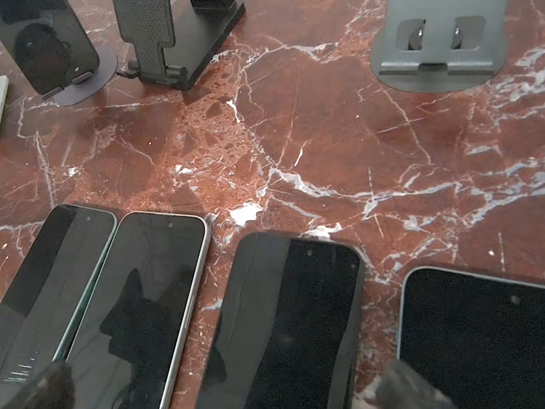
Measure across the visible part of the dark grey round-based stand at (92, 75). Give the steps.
Actual size ~ 8.0 cm
Edge pixels: (64, 106), (114, 52)
Apparent size = sqrt((114 - 64)**2 + (106 - 52)**2) = 74 px
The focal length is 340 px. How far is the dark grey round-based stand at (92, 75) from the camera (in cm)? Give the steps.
Depth = focal length * actual size / apparent size = 340 * 8.0 / 74 = 36.8 cm
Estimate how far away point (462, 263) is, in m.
0.17
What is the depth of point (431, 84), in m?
0.23
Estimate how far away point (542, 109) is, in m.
0.20
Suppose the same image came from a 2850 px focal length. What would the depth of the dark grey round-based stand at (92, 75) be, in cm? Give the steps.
Depth = focal length * actual size / apparent size = 2850 * 8.0 / 74 = 308.1 cm
